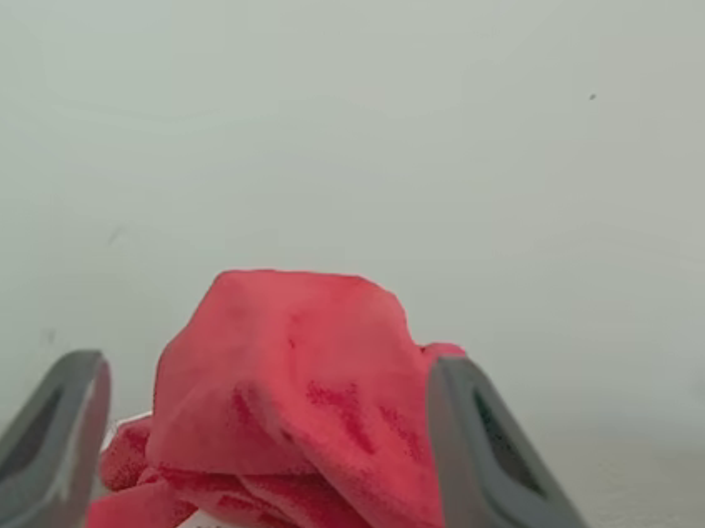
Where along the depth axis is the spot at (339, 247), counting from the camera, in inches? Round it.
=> 26
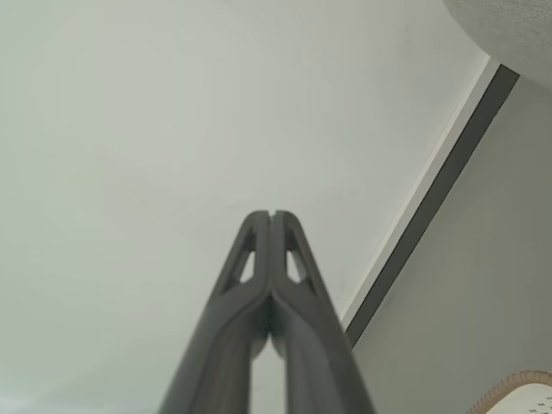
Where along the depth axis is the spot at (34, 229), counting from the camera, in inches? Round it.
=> 31
